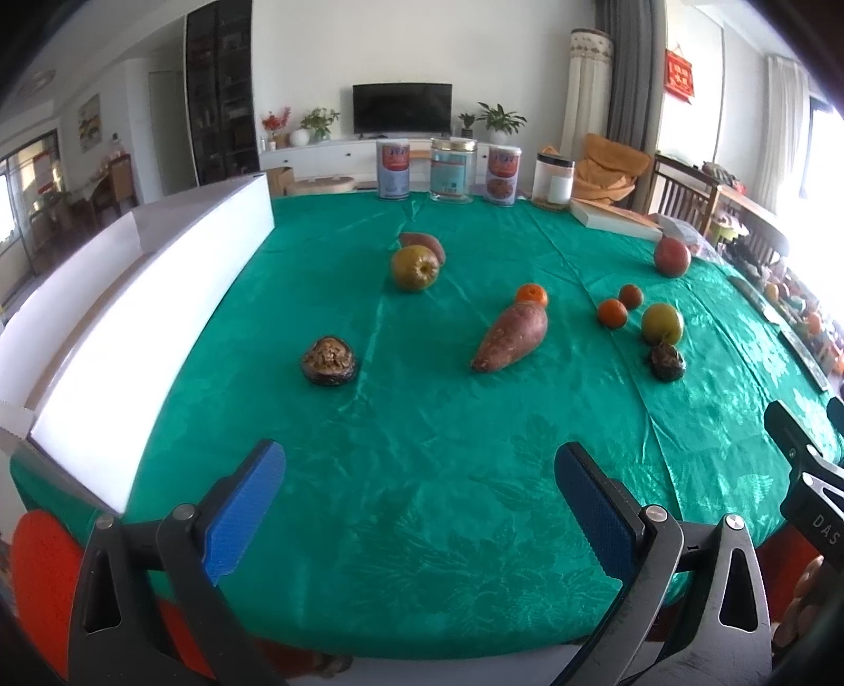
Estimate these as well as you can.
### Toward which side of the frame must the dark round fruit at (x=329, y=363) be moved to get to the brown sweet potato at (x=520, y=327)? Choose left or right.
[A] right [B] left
[A] right

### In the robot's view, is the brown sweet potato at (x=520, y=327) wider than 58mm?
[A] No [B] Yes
[A] No

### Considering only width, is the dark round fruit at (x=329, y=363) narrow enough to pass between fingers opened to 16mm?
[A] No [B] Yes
[A] No

